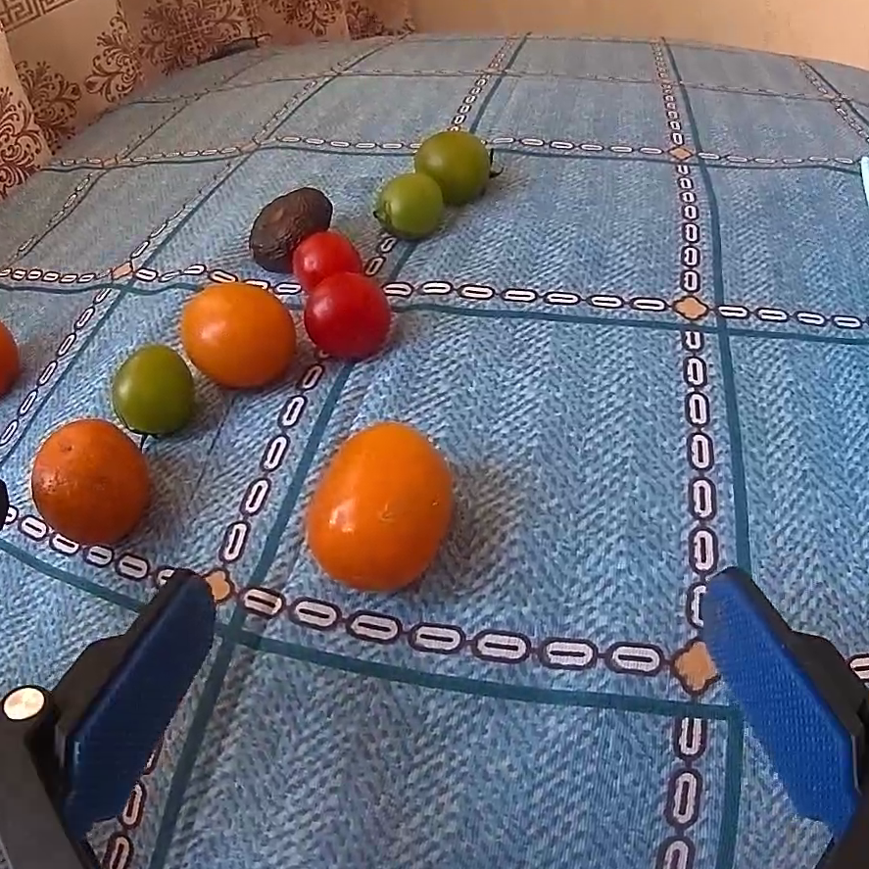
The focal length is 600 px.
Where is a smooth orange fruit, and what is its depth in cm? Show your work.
Location: (381, 505)
Opposite edges: (345, 584), (419, 432)
Span in the image = √((419 − 345)² + (584 − 432)²) = 169 px
Real span ≈ 4.0 cm
Depth = focal length × real span ÷ span in the image = 600 × 4.0 ÷ 169 = 14.2 cm
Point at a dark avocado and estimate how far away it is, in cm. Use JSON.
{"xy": [300, 213], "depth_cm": 23.1}
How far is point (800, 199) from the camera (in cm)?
24.5
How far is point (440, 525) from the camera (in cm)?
13.7
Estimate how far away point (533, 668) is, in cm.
13.2
